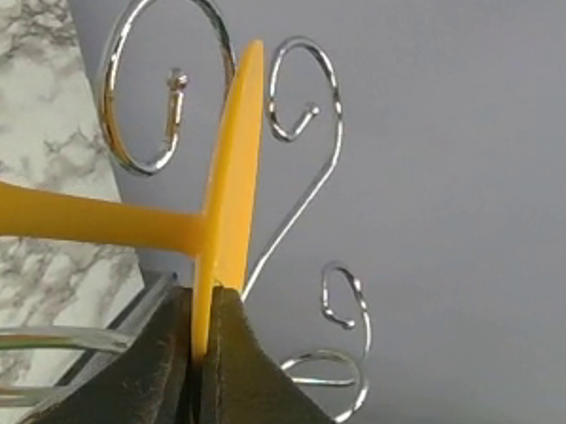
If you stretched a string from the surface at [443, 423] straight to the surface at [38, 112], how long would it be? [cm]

~53.2 cm.

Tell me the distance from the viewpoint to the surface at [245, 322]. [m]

~0.123 m.

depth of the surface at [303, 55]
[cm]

~67.9 cm.

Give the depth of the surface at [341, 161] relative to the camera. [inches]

~28.1 in.

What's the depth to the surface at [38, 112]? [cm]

~64.5 cm.

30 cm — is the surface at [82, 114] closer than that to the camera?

No.

